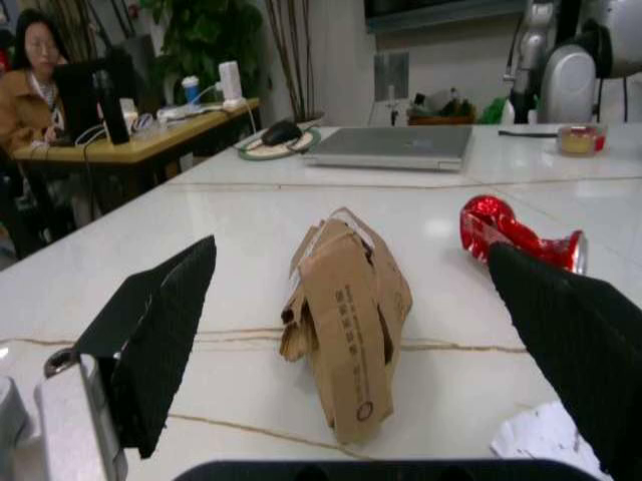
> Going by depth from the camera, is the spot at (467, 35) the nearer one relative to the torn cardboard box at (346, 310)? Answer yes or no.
no
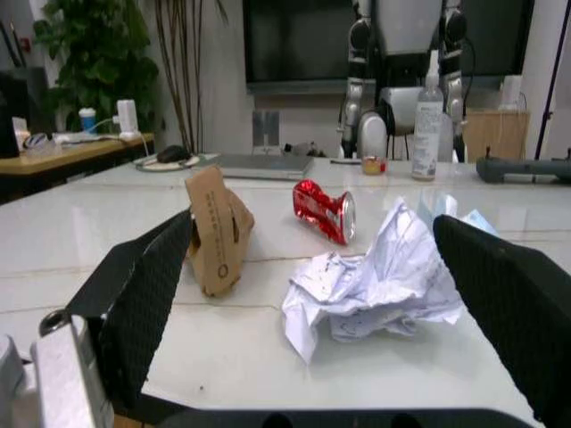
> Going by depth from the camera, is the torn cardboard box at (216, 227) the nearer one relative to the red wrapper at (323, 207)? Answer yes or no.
yes
